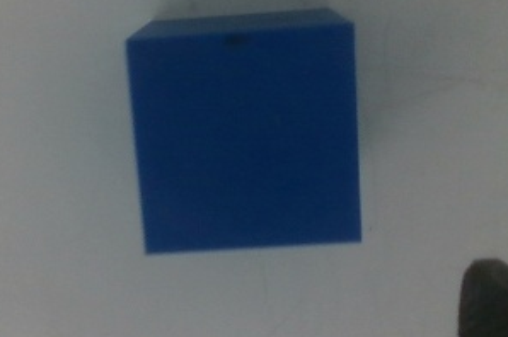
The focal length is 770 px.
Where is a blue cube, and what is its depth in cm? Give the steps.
Position in the image: (244, 131)
Edges: (134, 137), (357, 124)
Size in the image = sqrt((357 - 134)^2 + (137 - 124)^2) = 223 px
True size ≈ 4.9 cm
Distance from the camera = focal length * true size / size in the image = 770 * 4.9 / 223 = 16.9 cm
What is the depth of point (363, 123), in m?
0.22
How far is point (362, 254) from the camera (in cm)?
22.4
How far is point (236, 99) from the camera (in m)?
0.17
